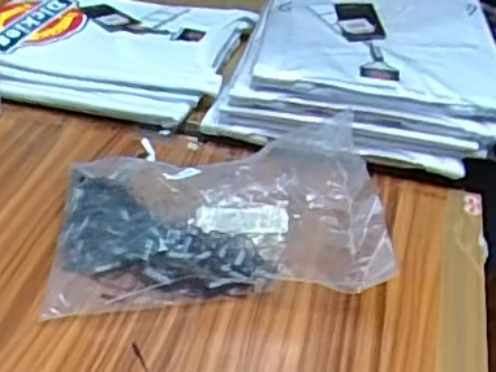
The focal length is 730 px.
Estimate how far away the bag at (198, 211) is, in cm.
63.6
